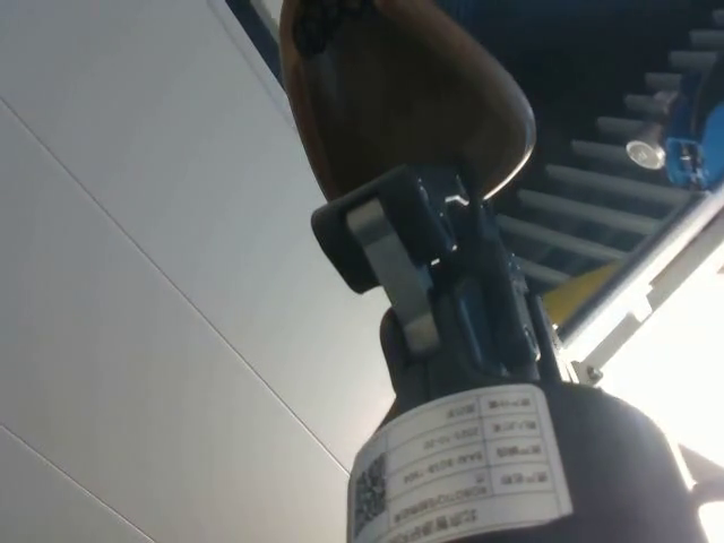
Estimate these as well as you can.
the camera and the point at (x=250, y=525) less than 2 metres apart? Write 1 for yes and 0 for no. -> 1
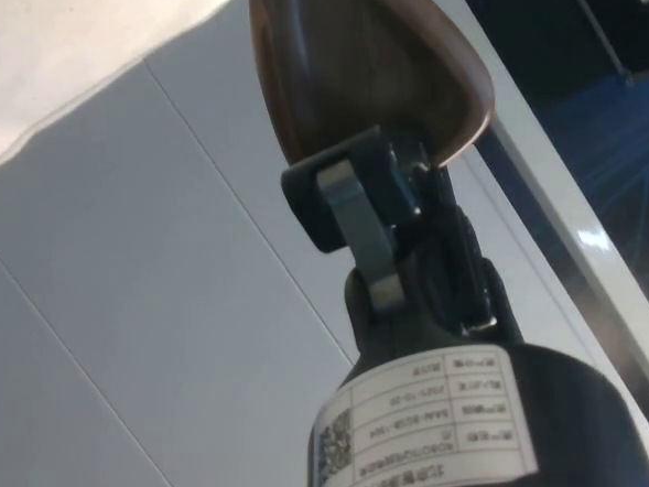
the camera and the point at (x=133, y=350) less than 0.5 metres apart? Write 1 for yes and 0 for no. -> 0
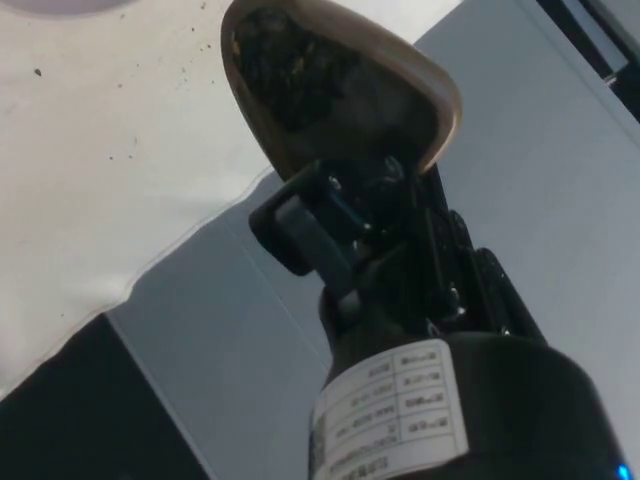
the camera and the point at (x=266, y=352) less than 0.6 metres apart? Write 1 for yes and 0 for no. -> 0
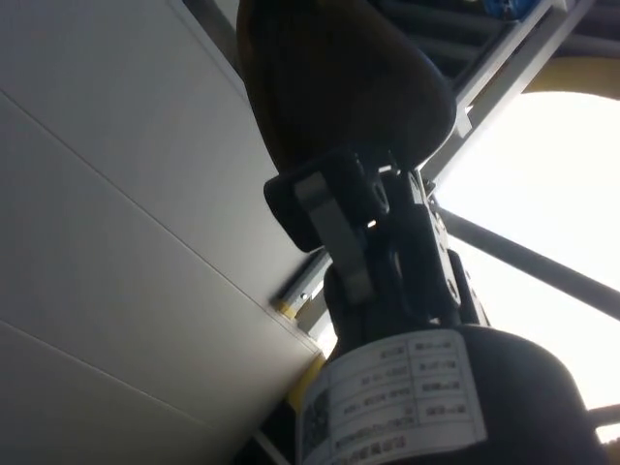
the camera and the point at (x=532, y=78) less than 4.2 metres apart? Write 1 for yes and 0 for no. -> 1
